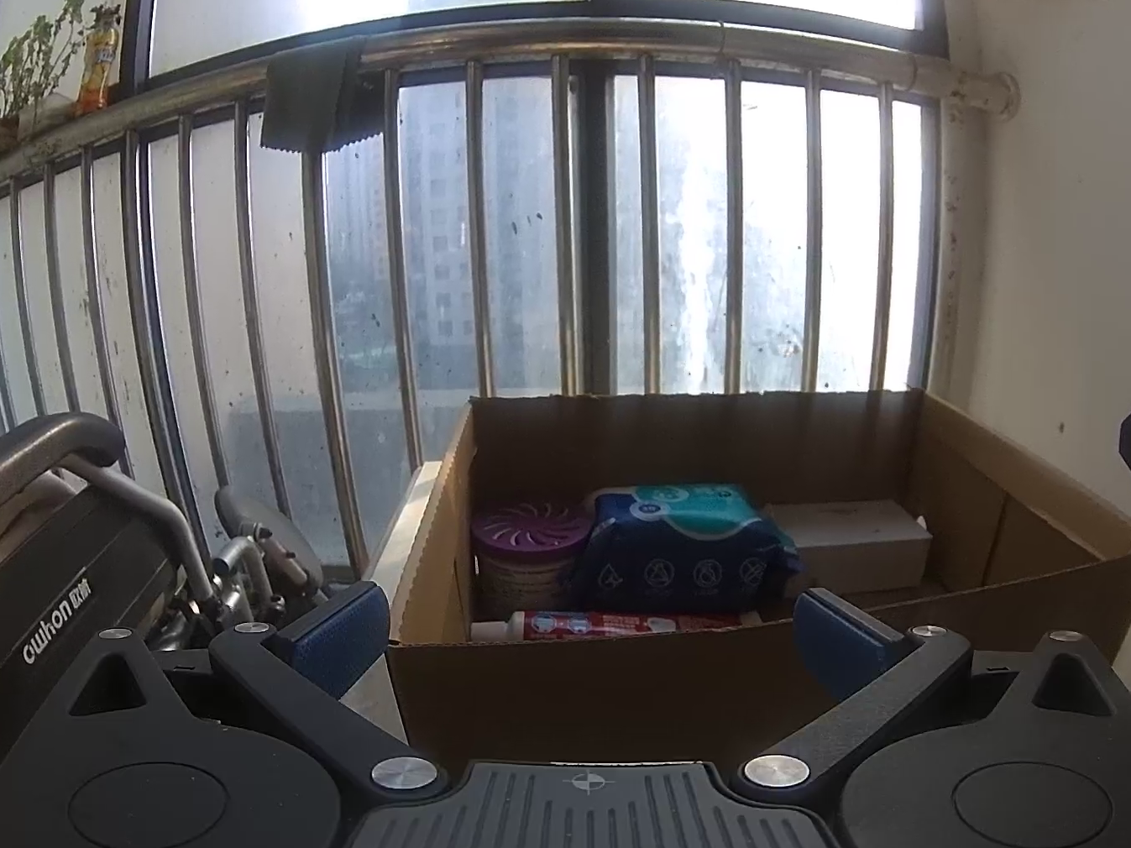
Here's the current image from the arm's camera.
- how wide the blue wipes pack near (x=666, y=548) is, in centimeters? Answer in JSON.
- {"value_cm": 7.4}
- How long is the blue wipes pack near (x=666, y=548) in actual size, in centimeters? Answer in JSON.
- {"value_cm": 12.0}
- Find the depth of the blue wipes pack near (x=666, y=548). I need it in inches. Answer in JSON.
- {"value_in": 13.6}
